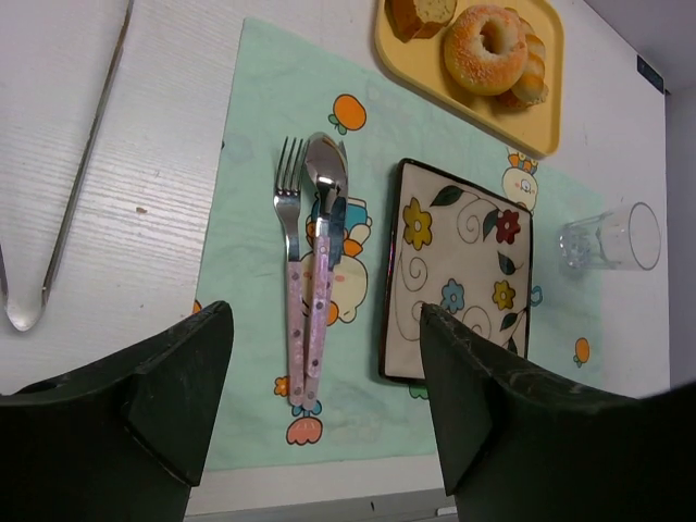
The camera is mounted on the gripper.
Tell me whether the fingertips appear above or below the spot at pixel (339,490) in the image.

Above.

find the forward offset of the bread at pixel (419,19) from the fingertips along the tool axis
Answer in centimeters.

36.6

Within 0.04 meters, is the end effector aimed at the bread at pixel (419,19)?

No.

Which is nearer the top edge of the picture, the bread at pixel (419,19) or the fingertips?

The bread at pixel (419,19).

